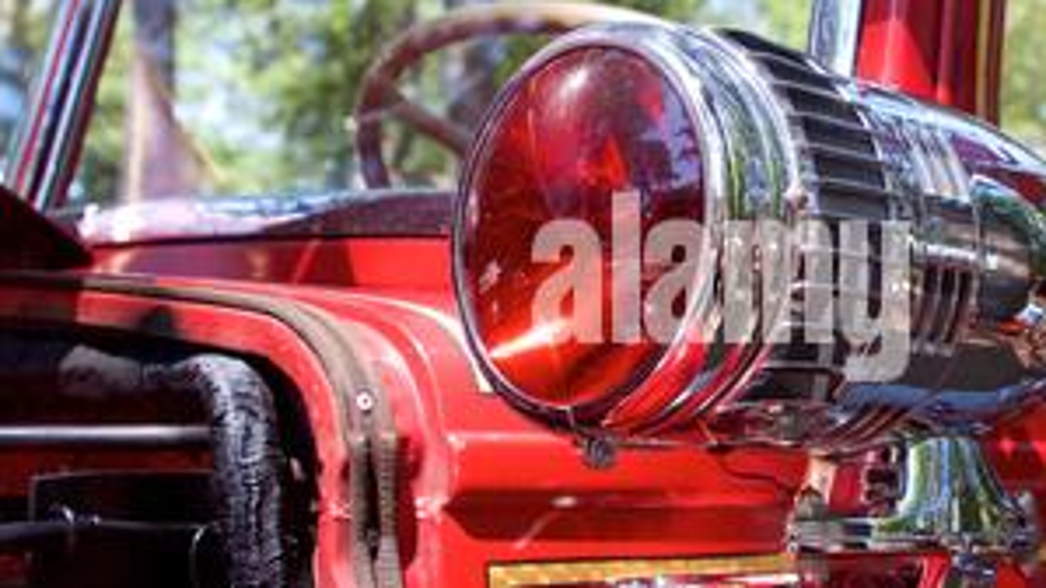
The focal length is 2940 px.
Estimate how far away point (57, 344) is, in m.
1.972
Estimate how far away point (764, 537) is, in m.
1.921
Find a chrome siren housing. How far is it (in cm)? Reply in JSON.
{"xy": [865, 243], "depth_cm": 155.8}
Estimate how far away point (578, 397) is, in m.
1.584
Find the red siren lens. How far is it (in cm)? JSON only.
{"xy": [585, 260], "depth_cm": 158.4}
